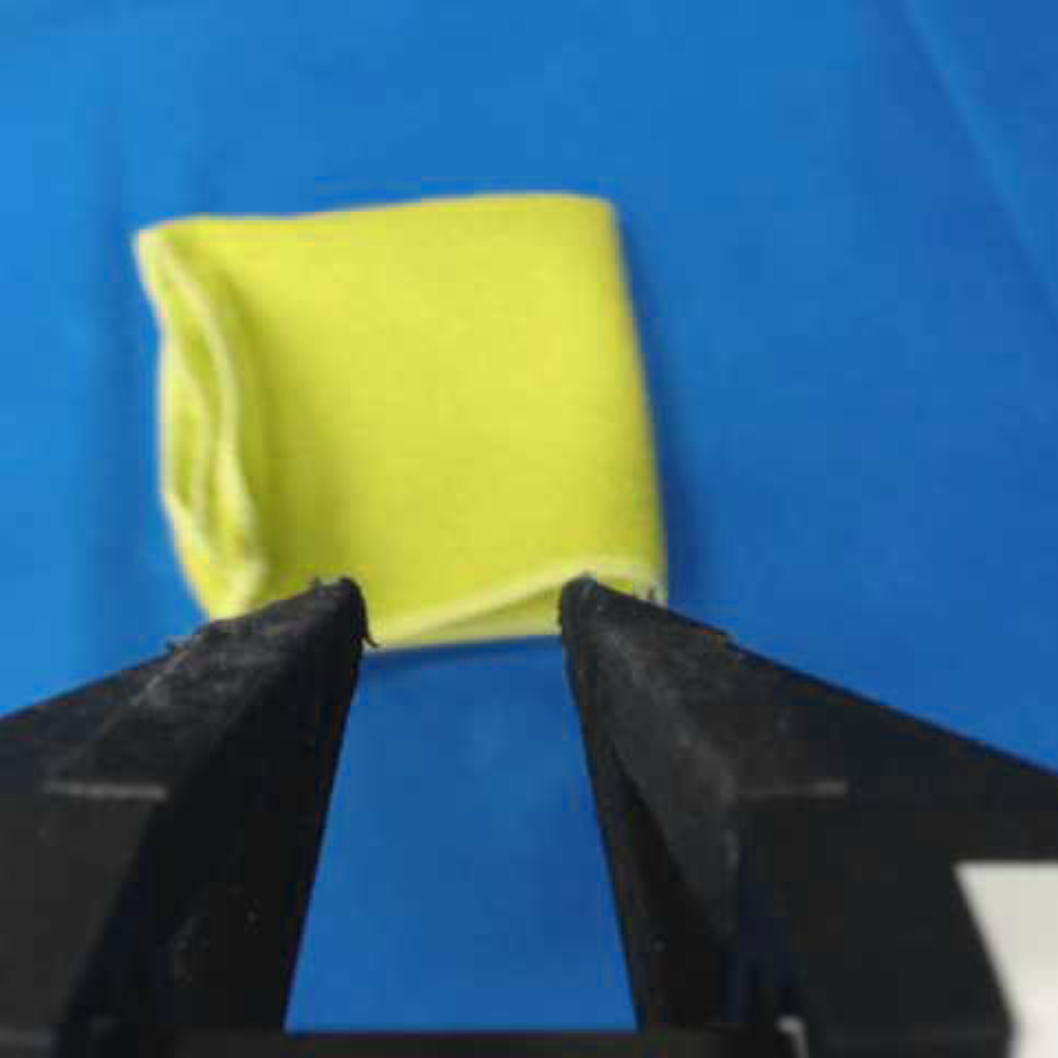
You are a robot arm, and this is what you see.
Could a parallel gripper set to 20 cm close around the towel? Answer yes or no.
yes

